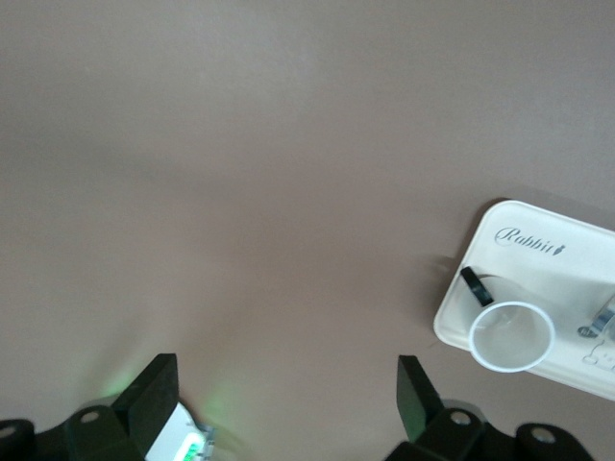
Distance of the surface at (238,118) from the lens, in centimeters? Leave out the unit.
49.6
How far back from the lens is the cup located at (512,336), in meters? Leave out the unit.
0.501
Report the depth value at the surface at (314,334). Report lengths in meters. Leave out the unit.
0.575
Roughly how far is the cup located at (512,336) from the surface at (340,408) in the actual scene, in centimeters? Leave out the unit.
29.0
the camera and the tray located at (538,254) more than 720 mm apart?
No.
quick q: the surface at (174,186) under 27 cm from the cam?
No.
